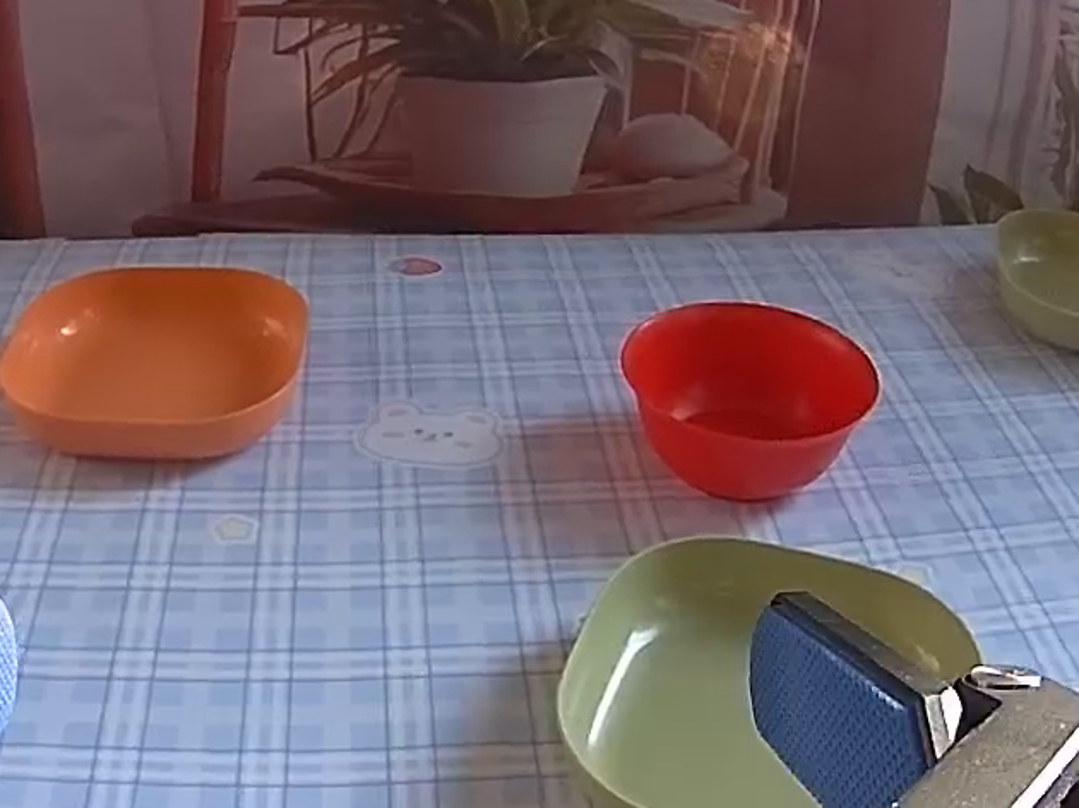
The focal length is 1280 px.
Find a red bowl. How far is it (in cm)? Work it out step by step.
Pixel: (747, 391)
Edges: (637, 402), (876, 402)
Size in the image = 876 - 637 = 239 px
Physical size ~ 10.0 cm
Depth = focal length * physical size / size in the image = 1280 * 10.0 / 239 = 53.6 cm
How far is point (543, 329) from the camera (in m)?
0.618
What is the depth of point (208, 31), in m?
0.714
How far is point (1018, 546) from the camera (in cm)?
47.6
